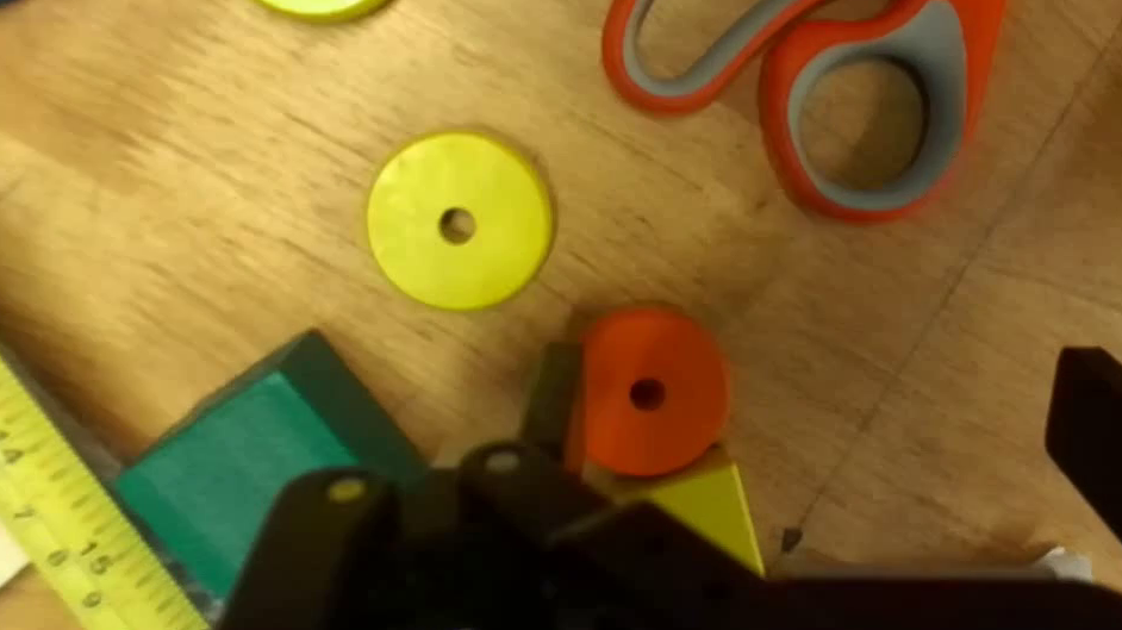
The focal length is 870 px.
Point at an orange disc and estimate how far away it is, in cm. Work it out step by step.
Pixel: (656, 370)
Edge pixels: (656, 307), (656, 475)
Apparent span = 475 - 307 = 168 px
Actual span ≈ 3.7 cm
Depth = focal length * actual span / apparent span = 870 * 3.7 / 168 = 19.2 cm
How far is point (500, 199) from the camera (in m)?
0.174
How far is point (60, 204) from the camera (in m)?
0.173
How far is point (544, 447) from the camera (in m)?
0.124
